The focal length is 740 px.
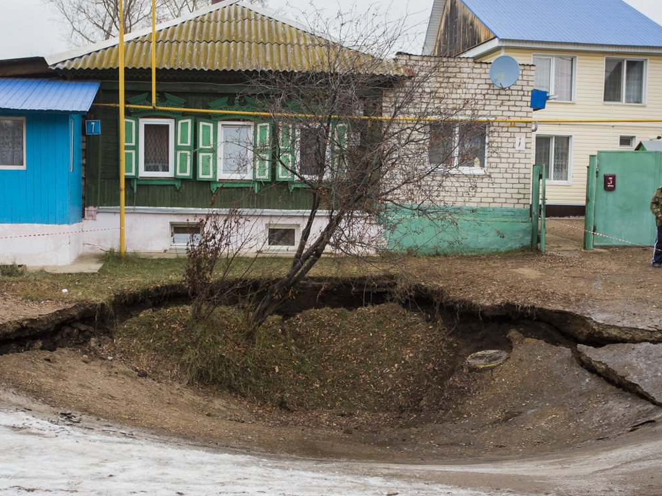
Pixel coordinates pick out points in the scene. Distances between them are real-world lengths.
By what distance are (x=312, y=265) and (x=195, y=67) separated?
20.0 ft

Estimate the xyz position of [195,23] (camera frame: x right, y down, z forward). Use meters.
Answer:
(-2.96, -4.92, 16.25)

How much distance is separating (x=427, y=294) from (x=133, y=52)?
7.84 m

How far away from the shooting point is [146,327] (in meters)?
10.4

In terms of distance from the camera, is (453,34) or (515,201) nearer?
(515,201)

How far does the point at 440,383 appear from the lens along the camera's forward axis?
416 inches

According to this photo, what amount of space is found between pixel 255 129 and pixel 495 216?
5787 mm

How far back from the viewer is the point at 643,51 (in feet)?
80.1

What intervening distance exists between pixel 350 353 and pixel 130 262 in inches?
191

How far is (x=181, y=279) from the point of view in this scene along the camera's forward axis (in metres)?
11.8

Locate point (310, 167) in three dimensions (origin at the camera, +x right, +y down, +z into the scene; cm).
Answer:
(-29, -113, 1042)

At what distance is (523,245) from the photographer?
15.3 metres

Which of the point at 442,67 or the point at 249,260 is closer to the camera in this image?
the point at 249,260

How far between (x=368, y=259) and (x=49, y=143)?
254 inches

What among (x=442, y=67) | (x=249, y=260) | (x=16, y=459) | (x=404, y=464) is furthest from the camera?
(x=442, y=67)

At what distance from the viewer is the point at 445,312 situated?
37.9 feet

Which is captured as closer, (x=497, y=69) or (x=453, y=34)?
(x=497, y=69)

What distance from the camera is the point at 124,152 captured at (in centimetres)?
1467

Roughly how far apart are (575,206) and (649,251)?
9.66 meters

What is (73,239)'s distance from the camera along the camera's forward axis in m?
13.4

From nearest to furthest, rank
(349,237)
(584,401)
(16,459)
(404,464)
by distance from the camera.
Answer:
(16,459) < (404,464) < (584,401) < (349,237)

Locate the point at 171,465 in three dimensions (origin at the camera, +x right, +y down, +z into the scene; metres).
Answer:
(-1.16, 1.57, 5.29)

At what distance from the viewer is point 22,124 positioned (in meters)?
13.0
